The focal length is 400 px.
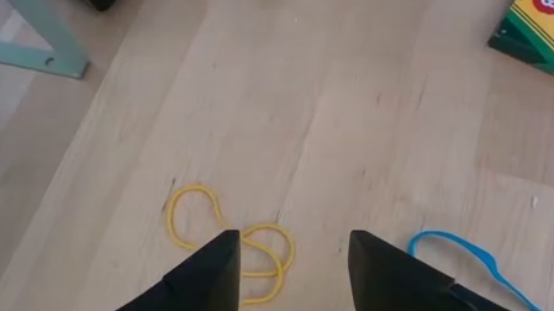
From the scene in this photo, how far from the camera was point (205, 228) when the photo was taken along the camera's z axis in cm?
22.2

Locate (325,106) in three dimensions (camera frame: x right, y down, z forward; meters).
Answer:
(0.029, -0.029, 0.247)

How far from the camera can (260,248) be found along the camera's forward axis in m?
0.22

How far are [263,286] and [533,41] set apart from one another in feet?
0.70

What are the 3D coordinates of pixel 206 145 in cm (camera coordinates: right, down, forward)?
(-4.3, -0.6, 24.1)

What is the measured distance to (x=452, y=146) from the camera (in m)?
0.23

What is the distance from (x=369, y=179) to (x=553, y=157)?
10.3cm

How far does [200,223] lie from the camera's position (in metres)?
0.22

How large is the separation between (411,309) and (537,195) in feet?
0.63

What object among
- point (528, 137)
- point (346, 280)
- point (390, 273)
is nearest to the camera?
point (390, 273)

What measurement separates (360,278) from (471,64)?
0.675 feet

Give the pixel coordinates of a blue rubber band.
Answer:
(475,267)

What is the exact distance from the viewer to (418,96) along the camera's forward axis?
0.810 ft

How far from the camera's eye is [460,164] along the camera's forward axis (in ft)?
0.75

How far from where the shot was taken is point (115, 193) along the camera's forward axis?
232mm

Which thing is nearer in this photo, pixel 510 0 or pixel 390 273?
pixel 390 273

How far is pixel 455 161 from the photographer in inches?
9.09

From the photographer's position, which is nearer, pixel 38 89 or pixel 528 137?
pixel 528 137
